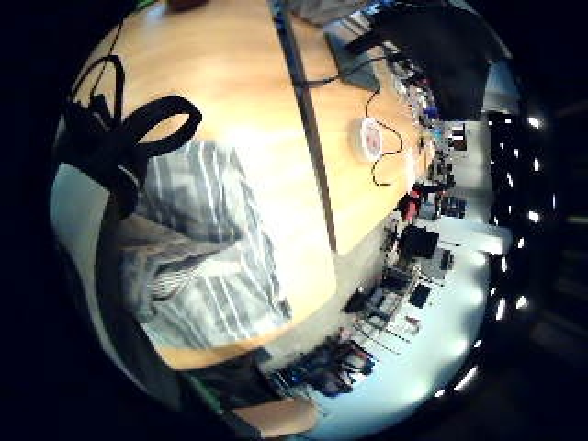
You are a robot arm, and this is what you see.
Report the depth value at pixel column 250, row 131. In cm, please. 20.0 cm
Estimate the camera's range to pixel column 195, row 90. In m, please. 0.141 m
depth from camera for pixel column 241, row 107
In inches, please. 7.2 in
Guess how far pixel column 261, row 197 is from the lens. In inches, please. 9.1 in
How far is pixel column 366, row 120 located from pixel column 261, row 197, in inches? 13.7 in
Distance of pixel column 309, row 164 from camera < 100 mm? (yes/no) no
